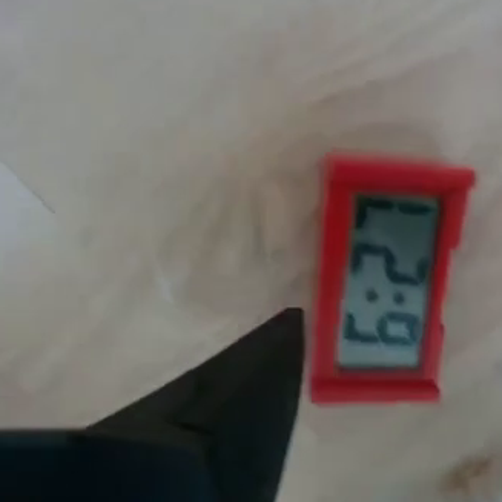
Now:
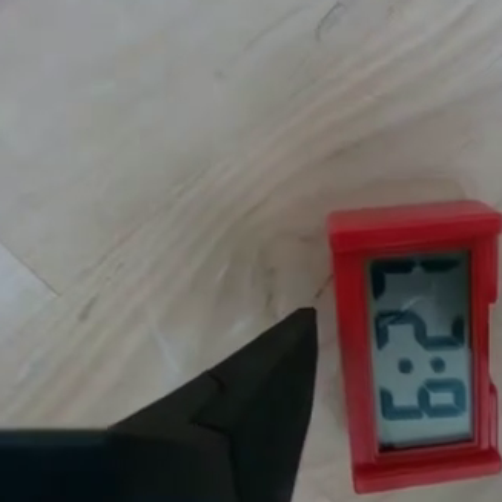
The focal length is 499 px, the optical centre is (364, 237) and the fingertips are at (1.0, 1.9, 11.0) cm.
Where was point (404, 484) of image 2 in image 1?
[355, 400]
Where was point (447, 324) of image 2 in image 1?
[413, 263]
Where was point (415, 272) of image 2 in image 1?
[393, 211]
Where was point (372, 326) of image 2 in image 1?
[349, 254]
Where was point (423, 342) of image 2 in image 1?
[390, 276]
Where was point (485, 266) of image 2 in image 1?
[454, 216]
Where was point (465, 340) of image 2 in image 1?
[426, 280]
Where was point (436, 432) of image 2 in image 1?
[388, 358]
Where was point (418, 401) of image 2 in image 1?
[377, 328]
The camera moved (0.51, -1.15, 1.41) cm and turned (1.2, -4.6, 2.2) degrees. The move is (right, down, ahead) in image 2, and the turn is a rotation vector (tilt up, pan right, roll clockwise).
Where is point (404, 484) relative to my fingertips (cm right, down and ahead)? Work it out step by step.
In image 1: (355, 400)
Lens distortion: small
Corrected for the turn = (355, 400) rotated by (-1.2, 4.6, -2.2) degrees = (402, 411)
Disparity in y = 411 - 484 = -73 px
Pixels from centre = 411 - 237 = 174 px
Depth = (focal length × move down - pixels from centre × move ahead) / disparity = (499 × (-1.15) - 174 × 1.41) / (-73) = (-573.85 - 245.34) / (-73) = -819.19 / (-73) = 11.2 cm
Right of the camera = (x - centre x) × depth / focal length = (404 - 364) × 11.2 / 499 = 0.9 cm
Down from the camera = (y - centre y) × depth / focal length = (484 - 237) × 11.2 / 499 = 5.5 cm
From the fingertips = (right, down, depth) - fingertips = (0.9, 5.5, 11.2) - (1.0, 1.9, 11.0) = (-0.1, 3.6, 0.2) cm
Would the fingertips close on that exact spot? no
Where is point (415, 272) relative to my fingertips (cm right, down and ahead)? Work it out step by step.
In image 1: (393, 211)
Lens distortion: small
Corrected for the turn = (393, 211) rotated by (-1.2, 4.6, -2.2) degrees = (433, 219)
Disparity in y = 219 - 272 = -53 px
Pixels from centre = 219 - 237 = -18 px
Depth = (focal length × move down - pixels from centre × move ahead) / disparity = (499 × (-1.15) - (-18) × 1.41) / (-53) = (-573.85 - (-25.38)) / (-53) = -548.47 / (-53) = 10.3 cm
Right of the camera = (x - centre x) × depth / focal length = (415 - 364) × 10.3 / 499 = 1.1 cm
Down from the camera = (y - centre y) × depth / focal length = (272 - 237) × 10.3 / 499 = 0.7 cm
From the fingertips = (right, down, depth) - fingertips = (1.1, 0.7, 10.3) - (1.0, 1.9, 11.0) = (0.1, -1.2, -0.7) cm
Would the fingertips close on that exact spot? maybe
